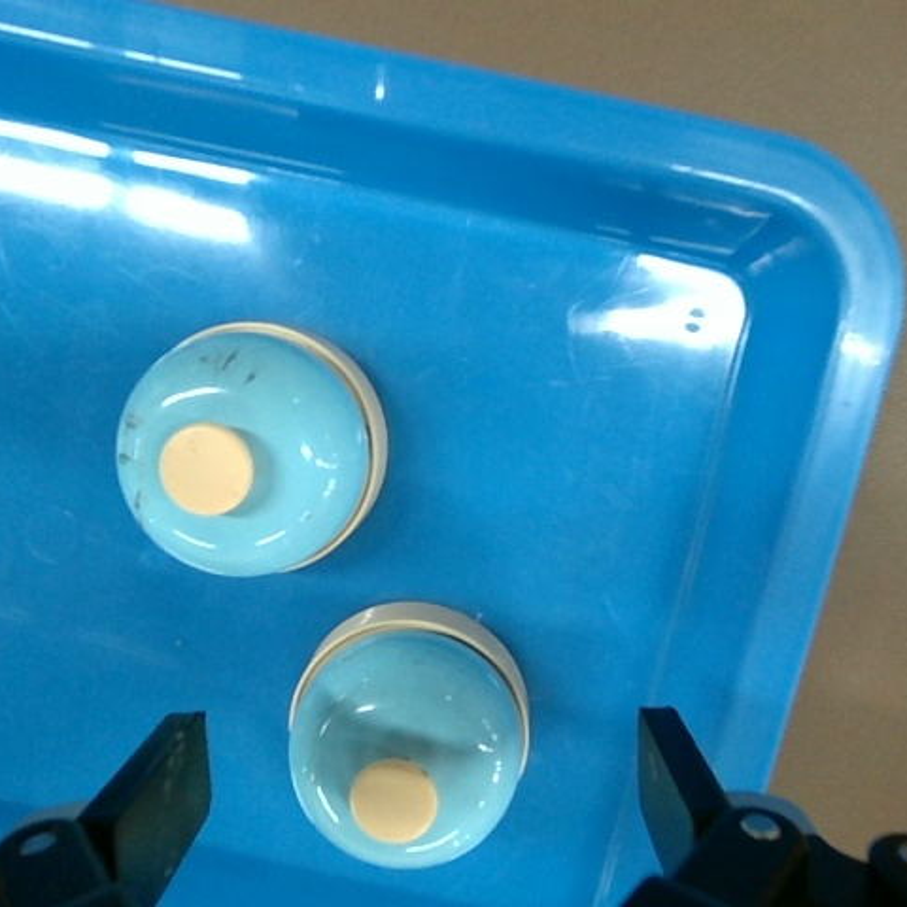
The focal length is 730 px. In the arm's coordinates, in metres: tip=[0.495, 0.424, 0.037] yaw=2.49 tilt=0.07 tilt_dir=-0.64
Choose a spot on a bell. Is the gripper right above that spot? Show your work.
Bell: pixel (407, 756)
Going straight down, the gripper lands at: (424, 715)
Error right in the image ≈ -0.004 m
Error up in the image ≈ -0.008 m
Image right, in the arm's axes = (cos(yaw), sin(yaw)) = (cos(2.49), sin(2.49)) = (-0.795, 0.606)
Image up, in the arm's axes = (-sin(yaw), cos(yaw)) = (-0.606, -0.795)
Move = error right × image right + error up × image up = -0.004 × (-0.795, 0.606) + (-0.008) × (-0.606, -0.795) = (0.008, 0.004) m
Goal = tip + move = (0.495, 0.424) + (0.008, 0.004) = (0.503, 0.428) m
Length of the move = √(0.008² + 0.004²) = 0.009 m
Lined up (within 0.02 m)? 0.009 < 0.02, so yes
